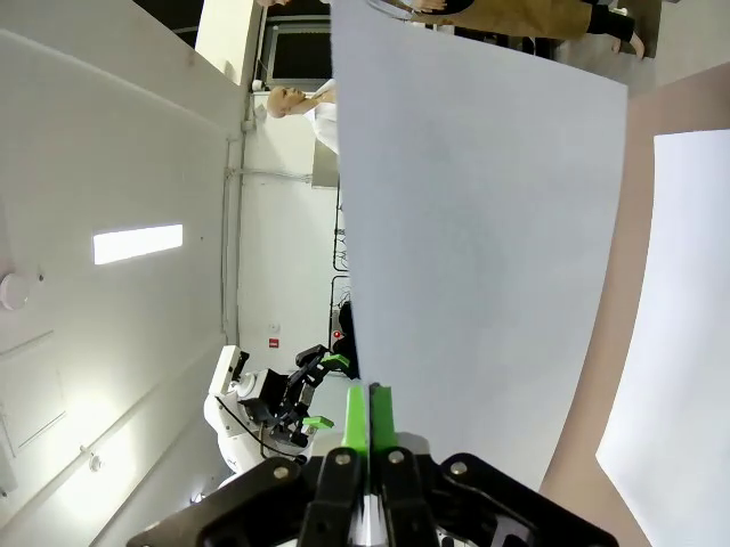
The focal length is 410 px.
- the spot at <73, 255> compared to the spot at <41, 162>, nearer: the spot at <41, 162>
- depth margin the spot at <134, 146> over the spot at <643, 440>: 2.09 m
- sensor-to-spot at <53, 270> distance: 1.70 m
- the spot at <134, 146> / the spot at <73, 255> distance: 0.91 m
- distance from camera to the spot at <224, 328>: 4.28 m
